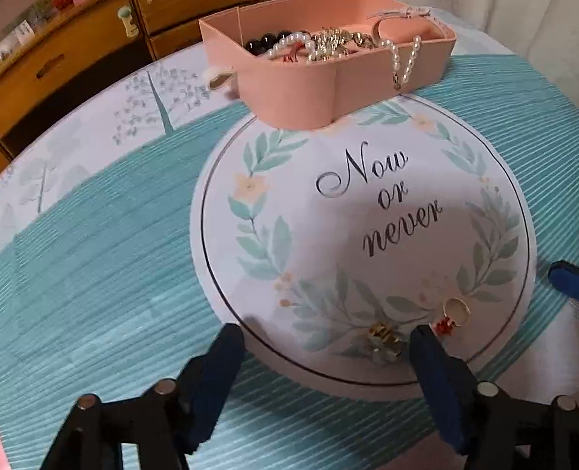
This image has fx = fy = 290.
Report the depth value at the pink jewelry box at pixel column 340, row 90. Roughly is fine. Don't use digits.

Sixteen centimetres.

What's the depth of the spot at column 508, row 352 in this frame? Roughly is fine. Don't use digits.

Eleven centimetres.

How far from the camera would you say the red stone at pixel column 452, row 313 is? Roughly is fine. Don't use digits.

Twelve centimetres.

Depth of the small gold trinket at pixel column 384, row 336 from the viewer? Roughly is fine. Don't use digits.

Twelve centimetres.

Between the spot at column 240, row 273 and the pink jewelry box at pixel column 340, row 90, how far is it? Roughly is fine. Don't use digits.

Twelve centimetres.

Tell which is farther away: the spot at column 462, row 55 or the spot at column 234, row 414.

The spot at column 462, row 55.

